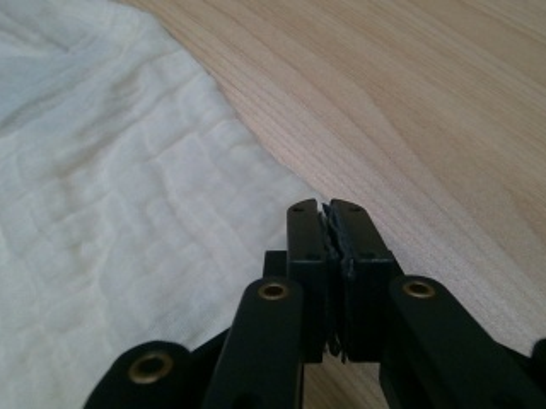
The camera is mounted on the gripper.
> Give the depth of the surface at (x=214, y=246) relative to the camera. Use inches. Tell me briefly.
Somewhere near 4.7 inches.
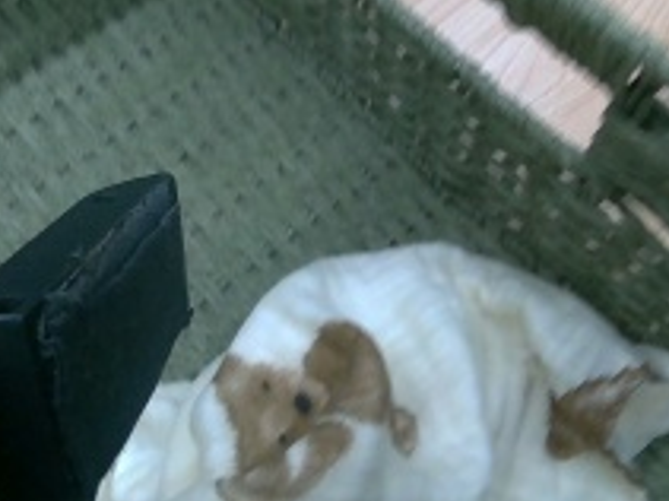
> Give the depth of the surface at (x=204, y=477) relative to the camera. Use inches. Tell me briefly.
Somewhere near 7.2 inches.
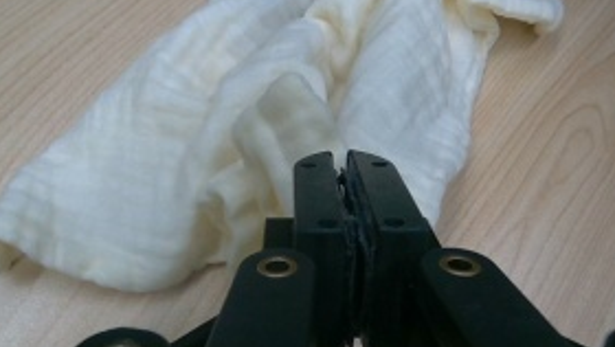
> Give the depth of the surface at (x=152, y=280) relative to the camera. Use inches. Tell me briefly.
Somewhere near 5.5 inches.
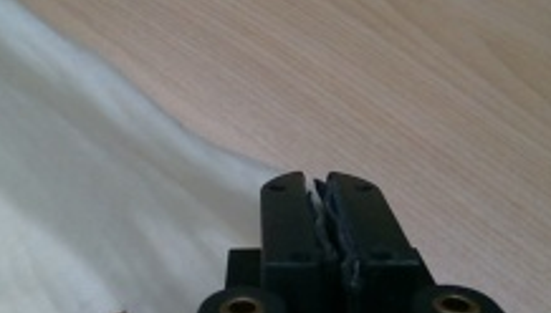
> Give the depth of the surface at (x=367, y=127) relative to the camera. Use inches. Tell me briefly.
Somewhere near 7.5 inches.
